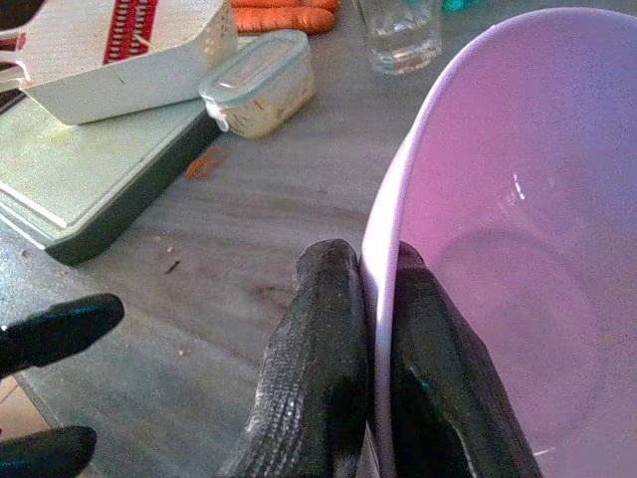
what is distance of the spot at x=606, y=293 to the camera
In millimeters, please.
roughly 140 millimeters
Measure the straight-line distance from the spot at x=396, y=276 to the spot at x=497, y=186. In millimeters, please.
roughly 81 millimeters
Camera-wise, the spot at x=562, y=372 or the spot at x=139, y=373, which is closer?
the spot at x=562, y=372
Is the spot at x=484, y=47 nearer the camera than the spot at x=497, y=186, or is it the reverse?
the spot at x=484, y=47
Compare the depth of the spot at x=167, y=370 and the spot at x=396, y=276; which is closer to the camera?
the spot at x=396, y=276
